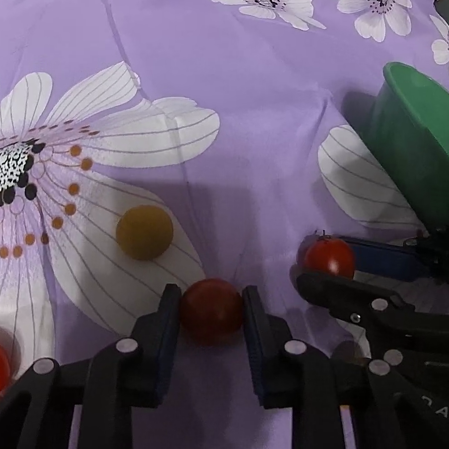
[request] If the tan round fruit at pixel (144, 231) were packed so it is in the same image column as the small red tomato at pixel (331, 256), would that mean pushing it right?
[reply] Yes.
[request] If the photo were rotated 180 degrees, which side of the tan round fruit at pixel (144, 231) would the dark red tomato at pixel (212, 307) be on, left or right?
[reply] Left.
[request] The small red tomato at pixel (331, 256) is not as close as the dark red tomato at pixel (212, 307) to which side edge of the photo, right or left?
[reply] Left.
